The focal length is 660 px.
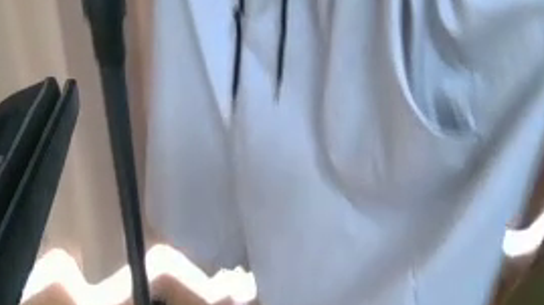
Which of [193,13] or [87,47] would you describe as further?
[87,47]

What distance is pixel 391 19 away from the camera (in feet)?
1.40

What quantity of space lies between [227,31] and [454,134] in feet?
0.75

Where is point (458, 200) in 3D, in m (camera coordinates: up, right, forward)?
(-0.036, 0.139, 0.502)

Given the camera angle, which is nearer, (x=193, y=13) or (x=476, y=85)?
(x=476, y=85)

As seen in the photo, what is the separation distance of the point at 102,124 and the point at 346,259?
432 millimetres

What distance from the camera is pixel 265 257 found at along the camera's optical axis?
2.283 feet

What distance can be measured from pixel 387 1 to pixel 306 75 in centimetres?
14.4

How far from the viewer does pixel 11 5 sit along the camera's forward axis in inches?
29.95

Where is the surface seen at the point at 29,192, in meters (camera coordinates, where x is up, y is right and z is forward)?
(-0.006, -0.040, 0.108)

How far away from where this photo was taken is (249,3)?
0.54 meters

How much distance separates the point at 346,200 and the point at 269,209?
9.2cm

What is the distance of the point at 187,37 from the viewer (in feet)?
2.08

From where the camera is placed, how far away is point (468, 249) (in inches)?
19.33

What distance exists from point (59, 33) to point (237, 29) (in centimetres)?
32.1

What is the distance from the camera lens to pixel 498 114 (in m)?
0.43

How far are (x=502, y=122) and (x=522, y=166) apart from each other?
33 mm

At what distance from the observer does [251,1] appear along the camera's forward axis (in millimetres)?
536

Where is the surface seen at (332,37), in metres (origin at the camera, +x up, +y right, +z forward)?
(0.086, 0.044, 0.485)

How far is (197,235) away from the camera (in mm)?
916

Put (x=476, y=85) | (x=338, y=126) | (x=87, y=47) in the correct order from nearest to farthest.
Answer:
1. (x=476, y=85)
2. (x=338, y=126)
3. (x=87, y=47)

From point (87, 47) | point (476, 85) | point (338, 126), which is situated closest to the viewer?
point (476, 85)
